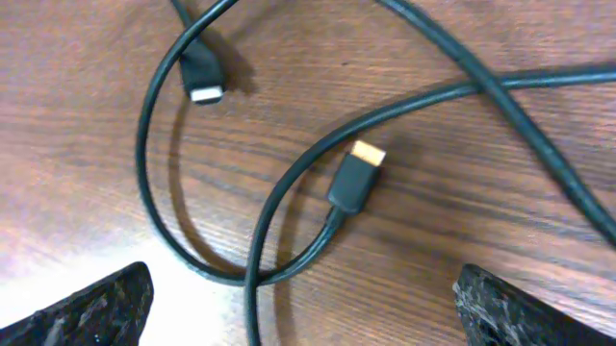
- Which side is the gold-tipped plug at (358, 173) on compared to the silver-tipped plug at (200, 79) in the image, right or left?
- right
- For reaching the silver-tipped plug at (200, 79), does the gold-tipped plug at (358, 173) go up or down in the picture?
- up
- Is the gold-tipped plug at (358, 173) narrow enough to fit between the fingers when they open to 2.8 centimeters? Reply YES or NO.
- YES
